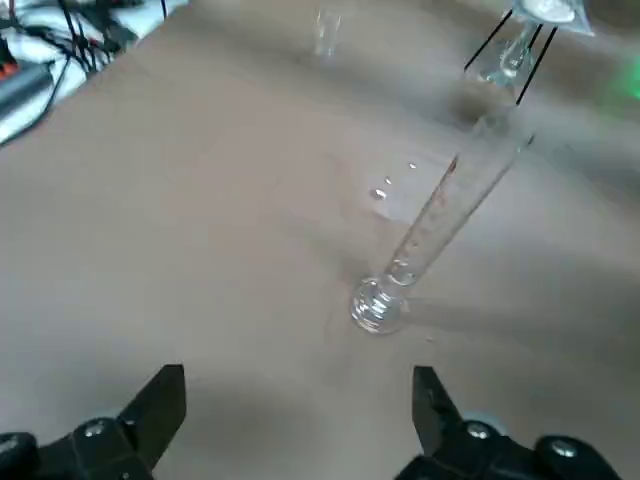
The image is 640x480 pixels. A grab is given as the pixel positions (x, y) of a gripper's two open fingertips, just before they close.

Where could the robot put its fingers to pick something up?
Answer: [[429, 162], [518, 165]]

